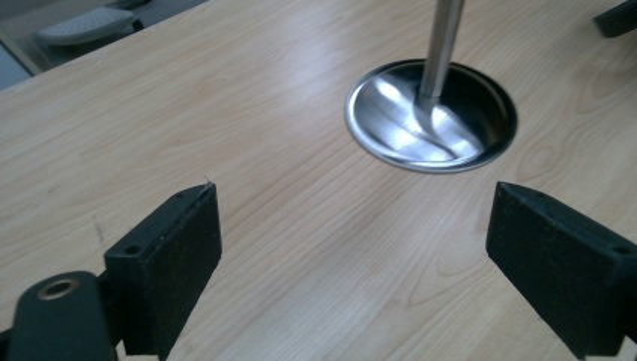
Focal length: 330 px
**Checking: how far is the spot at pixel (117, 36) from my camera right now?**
~154.9 cm.

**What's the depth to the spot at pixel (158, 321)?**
~6.6 cm.

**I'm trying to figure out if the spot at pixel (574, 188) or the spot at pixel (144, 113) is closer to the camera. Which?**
The spot at pixel (574, 188).

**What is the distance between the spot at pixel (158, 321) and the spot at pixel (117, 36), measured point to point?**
~189.2 cm.

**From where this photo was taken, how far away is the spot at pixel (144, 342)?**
~6.6 cm.

